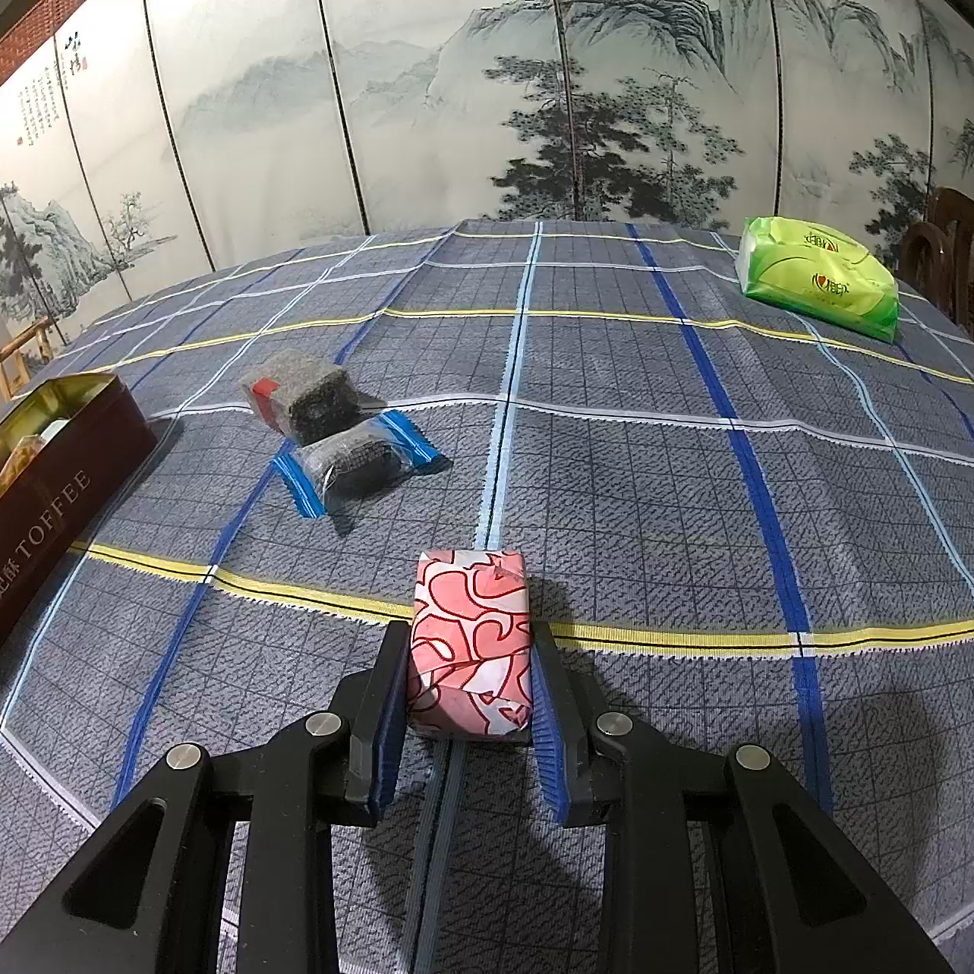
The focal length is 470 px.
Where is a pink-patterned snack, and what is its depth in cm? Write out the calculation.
Position in the image: (469, 669)
Edge pixels: (411, 642), (530, 645)
Span in the image = sqrt((530 - 411)^2 + (645 - 642)^2) = 119 px
Actual span ≈ 2.9 cm
Distance = focal length * actual span / span in the image = 470 * 2.9 / 119 = 11.5 cm
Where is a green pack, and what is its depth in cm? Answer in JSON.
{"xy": [798, 265], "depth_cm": 23.8}
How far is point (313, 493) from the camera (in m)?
0.165
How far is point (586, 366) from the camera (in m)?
0.226
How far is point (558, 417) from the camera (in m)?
0.199
